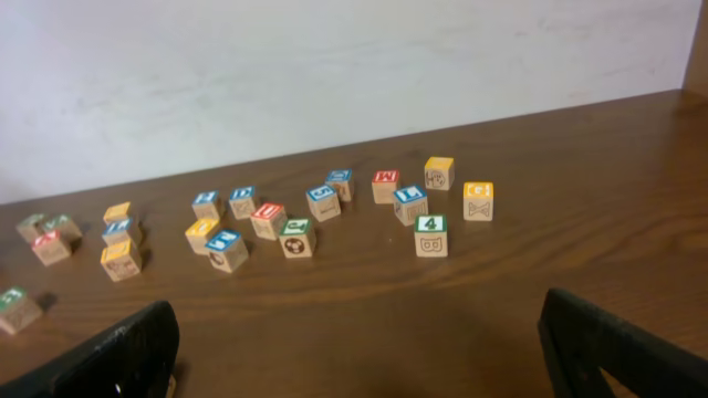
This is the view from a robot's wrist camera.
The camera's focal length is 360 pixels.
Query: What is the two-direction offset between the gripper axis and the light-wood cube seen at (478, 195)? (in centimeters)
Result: right 13.2 centimeters; down 8.2 centimeters
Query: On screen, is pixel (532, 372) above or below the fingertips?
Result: below
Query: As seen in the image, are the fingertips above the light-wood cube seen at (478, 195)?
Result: no
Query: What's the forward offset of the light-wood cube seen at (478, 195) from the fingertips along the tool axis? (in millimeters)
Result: about 271 millimeters
